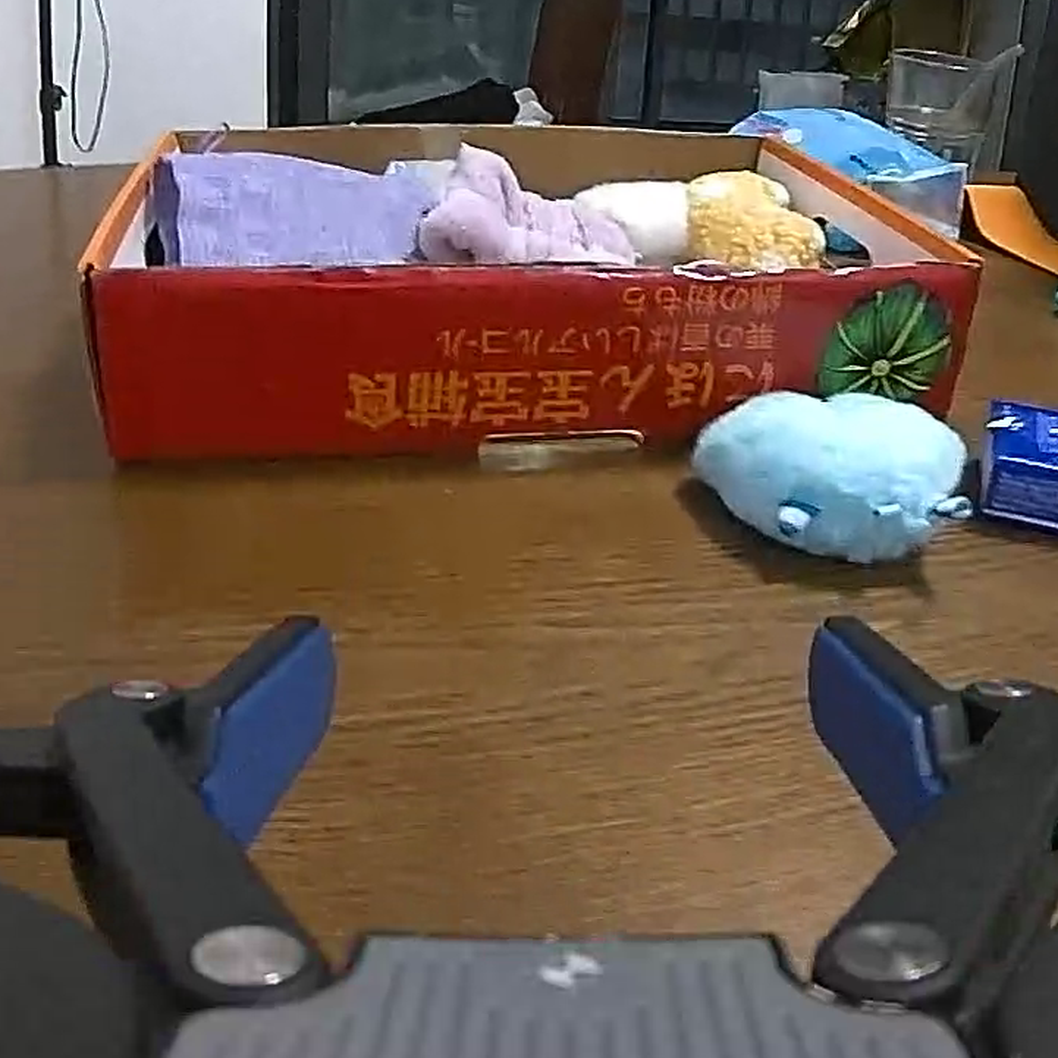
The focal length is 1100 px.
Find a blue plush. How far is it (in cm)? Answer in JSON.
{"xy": [853, 477], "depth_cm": 31.7}
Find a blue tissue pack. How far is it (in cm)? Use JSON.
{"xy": [1057, 471], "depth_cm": 34.4}
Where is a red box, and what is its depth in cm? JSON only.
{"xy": [413, 358], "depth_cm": 35.4}
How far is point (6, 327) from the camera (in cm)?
44.9
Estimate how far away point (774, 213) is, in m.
0.495
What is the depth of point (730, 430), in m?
0.346
